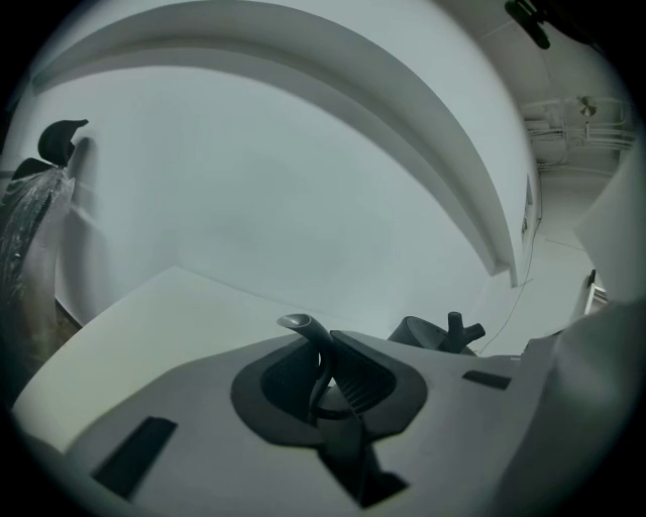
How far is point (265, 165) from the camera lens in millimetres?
327

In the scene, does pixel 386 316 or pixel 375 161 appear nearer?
pixel 375 161

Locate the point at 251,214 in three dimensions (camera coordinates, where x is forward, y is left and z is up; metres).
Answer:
(0.351, 0.177, 0.108)

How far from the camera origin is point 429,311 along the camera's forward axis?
658 mm

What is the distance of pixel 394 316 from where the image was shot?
586 mm

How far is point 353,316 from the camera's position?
20.61 inches

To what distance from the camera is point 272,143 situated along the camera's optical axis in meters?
0.315

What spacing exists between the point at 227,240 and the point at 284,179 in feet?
0.695

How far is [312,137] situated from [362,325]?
62.4cm

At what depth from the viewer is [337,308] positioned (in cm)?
49.4

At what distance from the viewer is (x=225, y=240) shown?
35.0 centimetres

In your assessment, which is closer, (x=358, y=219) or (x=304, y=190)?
(x=304, y=190)

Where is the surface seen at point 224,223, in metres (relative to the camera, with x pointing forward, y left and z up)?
(0.339, 0.247, 0.086)

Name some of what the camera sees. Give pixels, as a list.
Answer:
- kettle lid [433, 332]
- thin curved spout [308, 334]

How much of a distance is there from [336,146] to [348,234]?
24.7 centimetres

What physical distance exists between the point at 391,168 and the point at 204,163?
20.49 inches

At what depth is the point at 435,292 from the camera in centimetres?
62.8

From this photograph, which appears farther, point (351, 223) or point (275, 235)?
point (351, 223)
